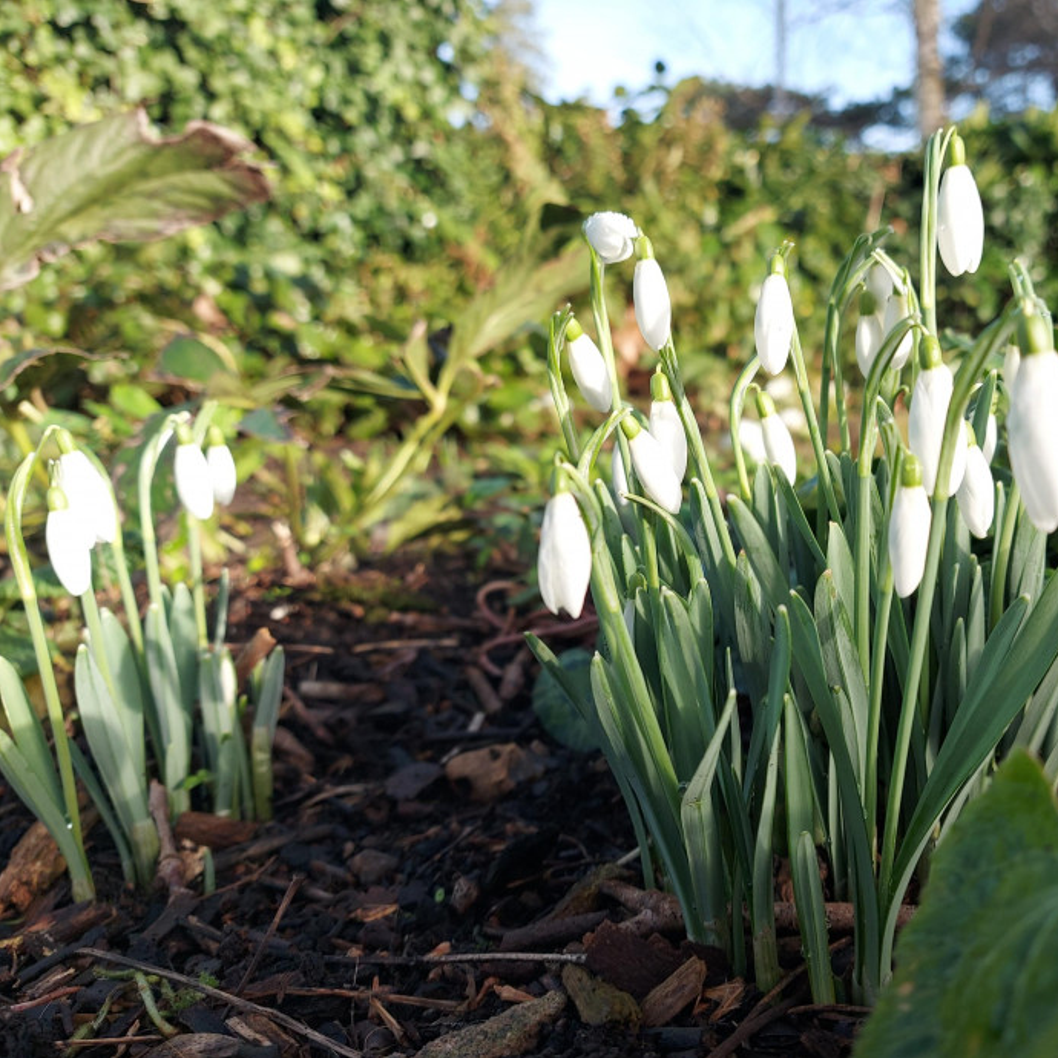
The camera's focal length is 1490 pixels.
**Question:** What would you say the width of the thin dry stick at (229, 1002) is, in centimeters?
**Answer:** 0.2 centimeters

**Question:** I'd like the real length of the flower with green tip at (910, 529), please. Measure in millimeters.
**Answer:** 24 millimeters

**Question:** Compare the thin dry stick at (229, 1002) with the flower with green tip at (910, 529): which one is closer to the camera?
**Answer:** the flower with green tip

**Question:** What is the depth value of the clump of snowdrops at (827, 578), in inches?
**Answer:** 10.9 inches

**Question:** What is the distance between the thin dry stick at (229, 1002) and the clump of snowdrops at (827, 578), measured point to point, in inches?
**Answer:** 6.3 inches

